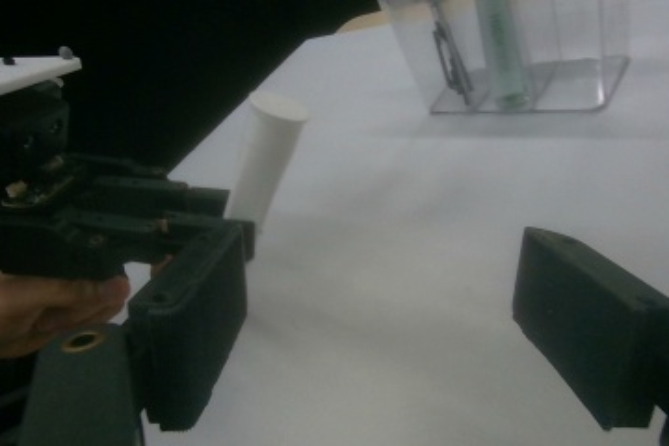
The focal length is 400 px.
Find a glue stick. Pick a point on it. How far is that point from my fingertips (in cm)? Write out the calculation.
Where the fingertips would meet: pixel (374, 254), depth ≈ 11.2 cm
Glue stick: pixel (268, 168), depth ≈ 17.8 cm
Ahead = object depth - fingertip depth = 17.8 - 11.2 = 6.6 cm
Right of the fingertips ≈ -4.2 cm
Down from the fingertips ≈ -3.3 cm
Straight-line distance = sqrt(ahead^2 + right^2 + down^2) = sqrt(6.6^2 + (-4.2)^2 + (-3.3)^2) = 8.5 cm
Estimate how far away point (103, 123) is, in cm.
85.2
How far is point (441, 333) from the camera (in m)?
0.20
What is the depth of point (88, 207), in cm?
20.9
